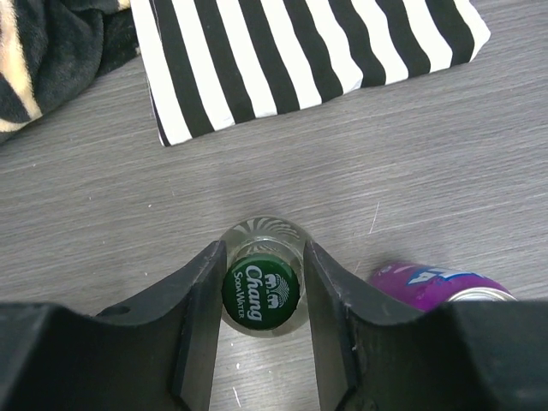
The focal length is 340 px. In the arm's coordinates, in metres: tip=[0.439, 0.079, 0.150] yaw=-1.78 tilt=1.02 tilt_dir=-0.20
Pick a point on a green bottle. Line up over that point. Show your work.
Green bottle: pixel (263, 284)
Where the gripper would land: (264, 249)
Gap right in the picture ≈ 0.001 m
Gap up in the picture ≈ -0.013 m
Picture right, in the arm's axes = (cos(yaw), sin(yaw)) = (cos(-1.78), sin(-1.78)) = (-0.208, -0.978)
Picture up, in the arm's axes = (-sin(yaw), cos(yaw)) = (0.978, -0.208)
Move = gap right × picture right + gap up × picture up = 0.001 × (-0.208, -0.978) + (-0.013) × (0.978, -0.208) = (-0.013, 0.002) m
New position = tip + move = (0.439, 0.079) + (-0.013, 0.002) = (0.426, 0.081) m
Distance to move = √((-0.013)² + 0.002²) = 0.013 m
Lined up already (within 0.02 m)? 0.013 < 0.02, so yes
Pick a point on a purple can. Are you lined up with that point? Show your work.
Purple can: pixel (419, 286)
Where the gripper would land: (264, 249)
Gap right in the picture ≈ 0.085 m
Gap up in the picture ≈ -0.020 m
Picture right, in the arm's axes = (cos(yaw), sin(yaw)) = (cos(-1.78), sin(-1.78)) = (-0.208, -0.978)
Picture up, in the arm's axes = (-sin(yaw), cos(yaw)) = (0.978, -0.208)
Move = gap right × picture right + gap up × picture up = 0.085 × (-0.208, -0.978) + (-0.020) × (0.978, -0.208) = (-0.037, -0.079) m
New position = tip + move = (0.439, 0.079) + (-0.037, -0.079) = (0.402, 0.000) m
Distance to move = √((-0.037)² + (-0.079)²) = 0.087 m
Lined up (within 0.02 m)? 0.087 ≥ 0.02, so no
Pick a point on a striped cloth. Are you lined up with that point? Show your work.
Striped cloth: pixel (229, 63)
Where the gripper would land: (264, 249)
Gap right in the picture ≈ -0.035 m
Gap up in the picture ≈ 0.161 m
Picture right, in the arm's axes = (cos(yaw), sin(yaw)) = (cos(-1.78), sin(-1.78)) = (-0.208, -0.978)
Picture up, in the arm's axes = (-sin(yaw), cos(yaw)) = (0.978, -0.208)
Move = gap right × picture right + gap up × picture up = -0.035 × (-0.208, -0.978) + 0.161 × (0.978, -0.208) = (0.165, 0.001) m
New position = tip + move = (0.439, 0.079) + (0.165, 0.001) = (0.604, 0.080) m
Distance to move = √(0.165² + 0.001²) = 0.165 m
Lined up (within 0.02 m)? 0.165 ≥ 0.02, so no
